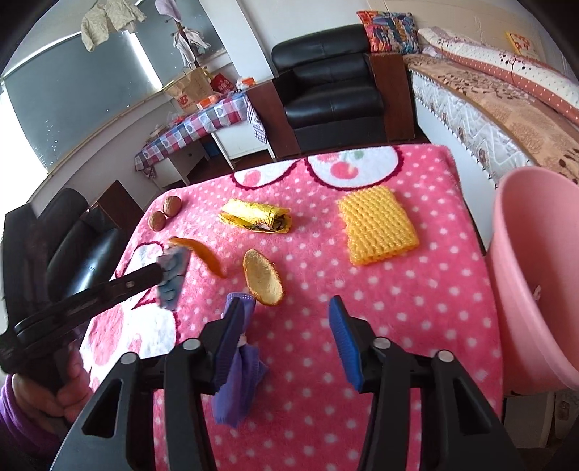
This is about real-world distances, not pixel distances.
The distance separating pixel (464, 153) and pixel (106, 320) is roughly 992 millimetres.
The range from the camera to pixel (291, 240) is 217 millimetres.
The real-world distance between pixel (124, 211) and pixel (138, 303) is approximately 1005 millimetres.
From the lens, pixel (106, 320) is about 246 millimetres away.
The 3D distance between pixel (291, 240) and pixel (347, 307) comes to 89 millimetres.
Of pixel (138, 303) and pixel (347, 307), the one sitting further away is pixel (138, 303).
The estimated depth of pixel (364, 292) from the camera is 156 millimetres.
